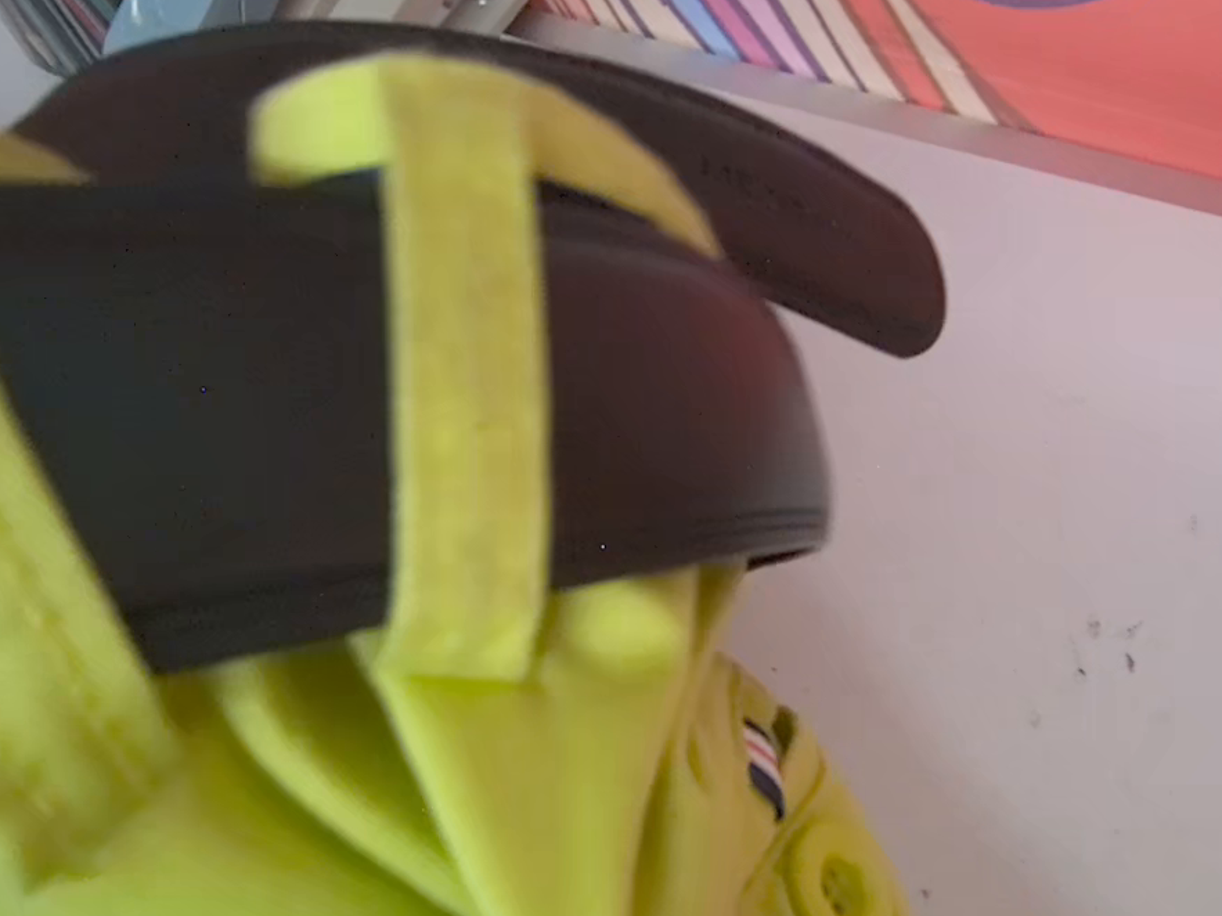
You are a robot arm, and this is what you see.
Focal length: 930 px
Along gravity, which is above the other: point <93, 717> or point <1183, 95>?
Point <93, 717>
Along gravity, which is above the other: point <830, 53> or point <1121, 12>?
Point <1121, 12>
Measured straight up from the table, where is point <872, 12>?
2.0 cm
